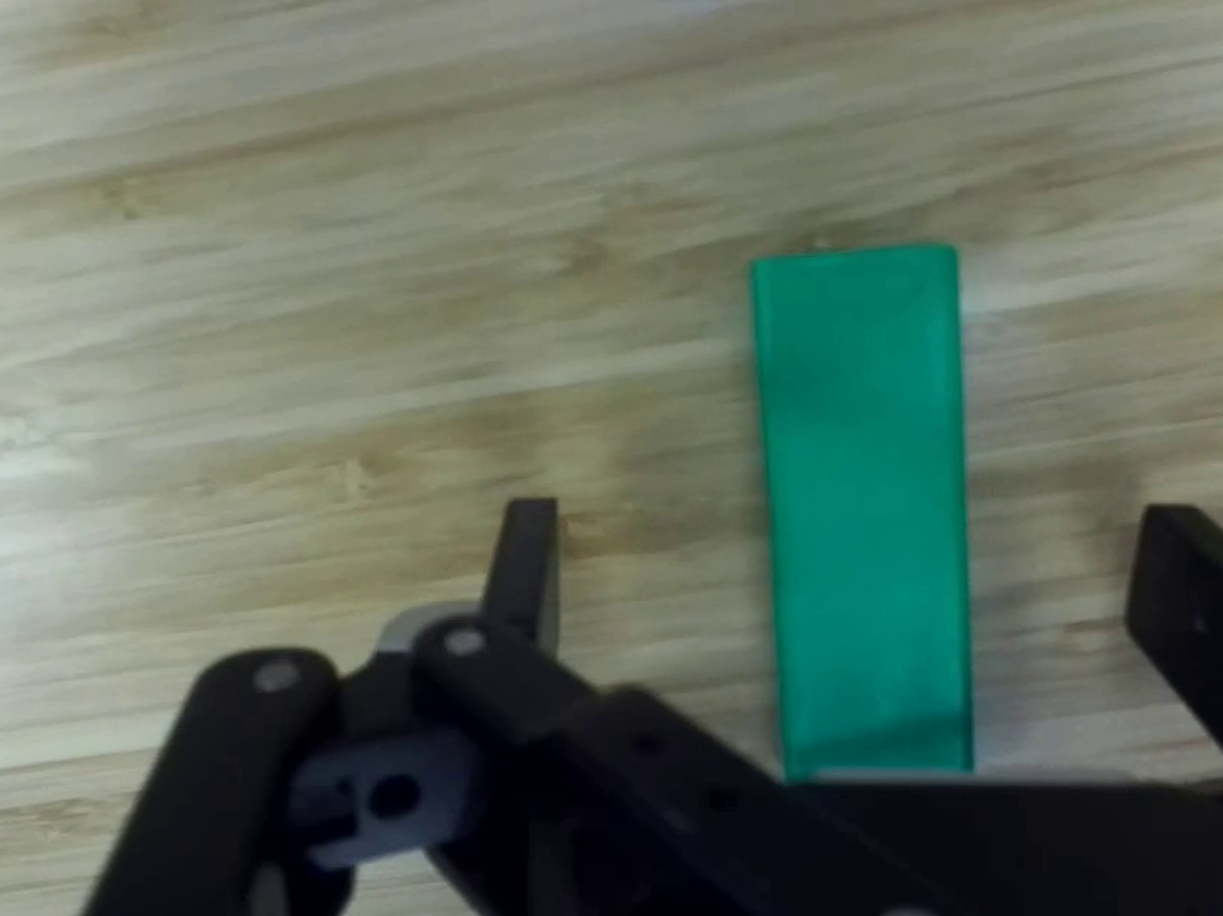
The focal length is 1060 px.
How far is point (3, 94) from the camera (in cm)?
16.7
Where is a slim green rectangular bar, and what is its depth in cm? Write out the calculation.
Position in the image: (857, 322)
Edges: (771, 517), (964, 506)
Apparent size = √((964 − 771)² + (517 − 506)²) = 193 px
Actual size ≈ 2.7 cm
Distance from the camera = focal length × actual size ÷ apparent size = 1060 × 2.7 ÷ 193 = 14.8 cm
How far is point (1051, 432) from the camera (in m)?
0.167
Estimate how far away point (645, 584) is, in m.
0.175
